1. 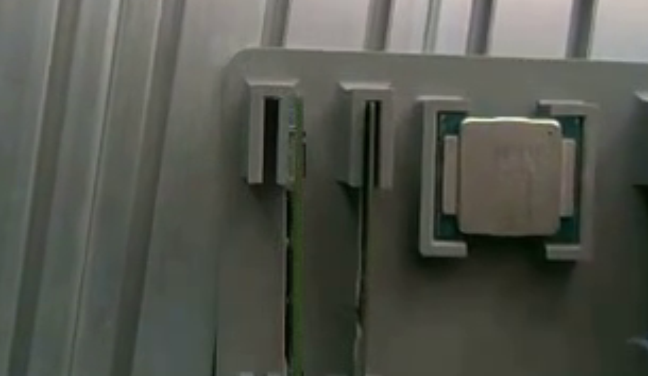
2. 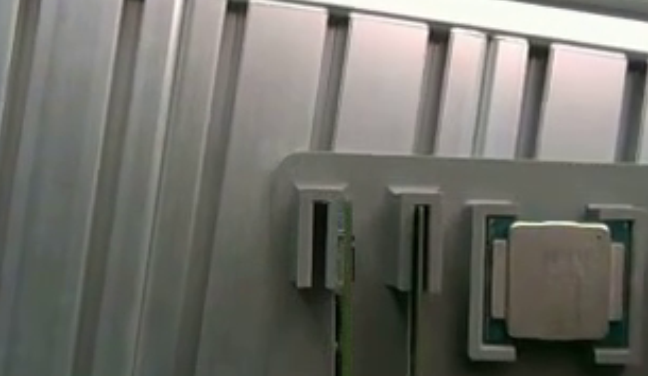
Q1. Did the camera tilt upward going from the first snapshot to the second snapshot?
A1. yes

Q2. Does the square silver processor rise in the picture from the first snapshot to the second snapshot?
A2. no

